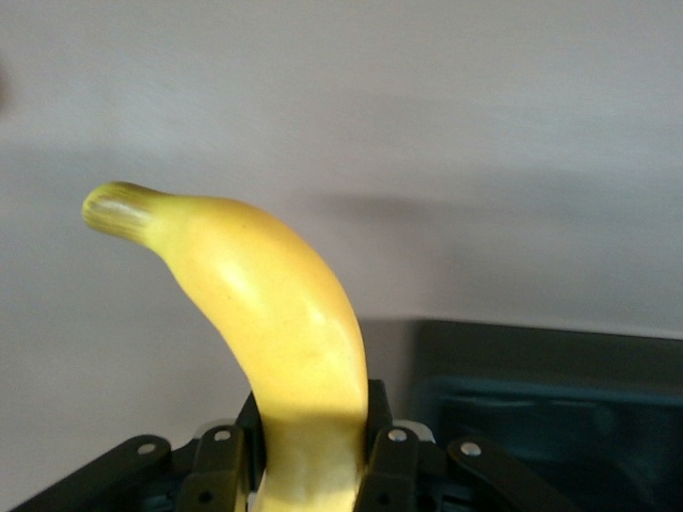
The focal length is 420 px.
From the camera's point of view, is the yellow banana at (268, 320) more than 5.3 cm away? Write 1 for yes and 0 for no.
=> 1
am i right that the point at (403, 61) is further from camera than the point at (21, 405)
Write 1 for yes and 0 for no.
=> 0
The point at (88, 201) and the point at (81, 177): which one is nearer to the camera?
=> The point at (88, 201).
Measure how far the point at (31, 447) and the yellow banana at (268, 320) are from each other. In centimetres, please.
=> 35.8 cm or so.
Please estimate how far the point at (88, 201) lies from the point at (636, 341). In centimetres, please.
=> ~33.7 cm
